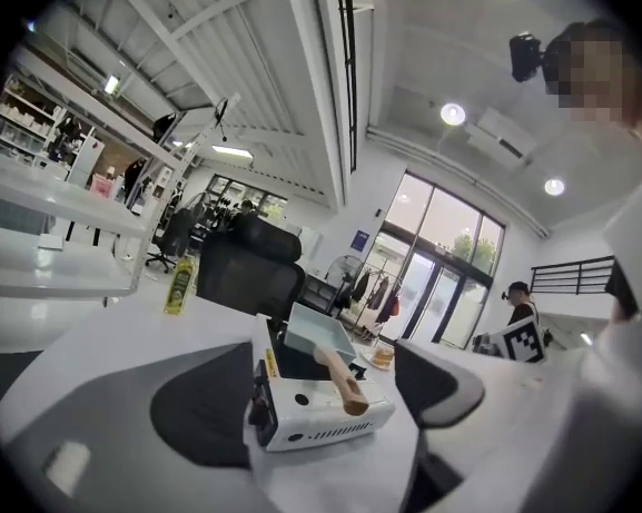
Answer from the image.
Please determine whether the stove at (323, 415) is closer to the camera than the spot at pixel (441, 331).
Yes

Relative to the spot at pixel (209, 254), how far back does the spot at pixel (280, 155) sit (m)? Use a full sentence.
With the spot at pixel (209, 254) set to zero depth, the spot at pixel (280, 155) sits at 2.43m.

whether the spot at pixel (215, 309) is farther from the viewer than the spot at pixel (369, 129)
No

Could you estimate how far the spot at pixel (423, 242) is from the camera (m)? Use a full sentence.
The depth of the spot at pixel (423, 242) is 3.74m.

Has the spot at pixel (430, 213) got more than 2m of space between it and the camera?
Yes

